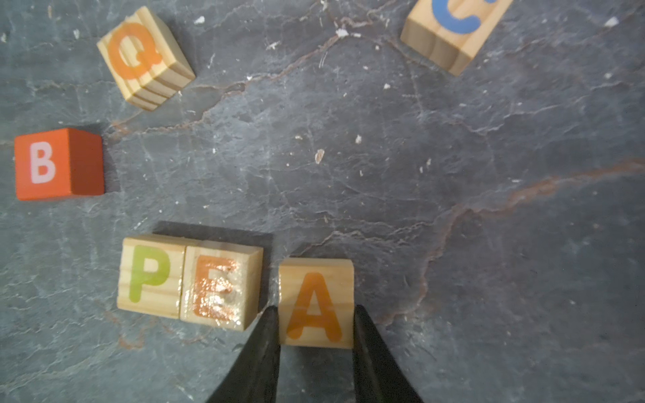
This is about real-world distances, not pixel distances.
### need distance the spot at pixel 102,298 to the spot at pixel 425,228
164 millimetres

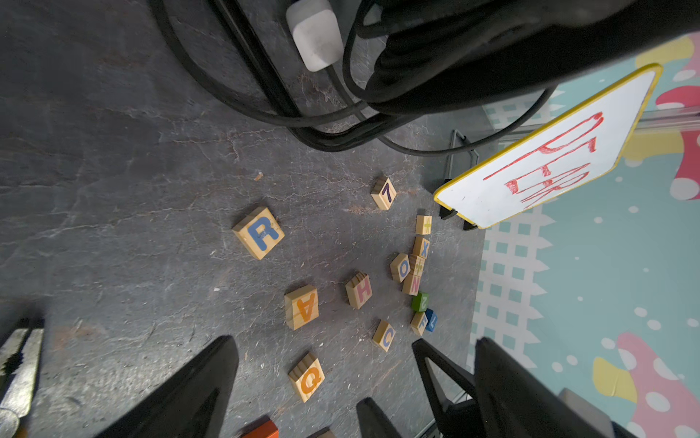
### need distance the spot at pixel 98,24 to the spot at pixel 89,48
14 millimetres

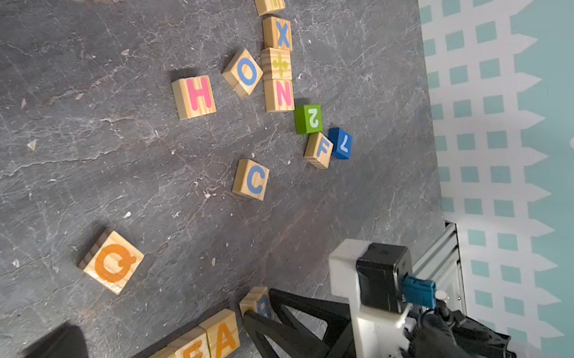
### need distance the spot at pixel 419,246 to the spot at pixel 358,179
220 millimetres

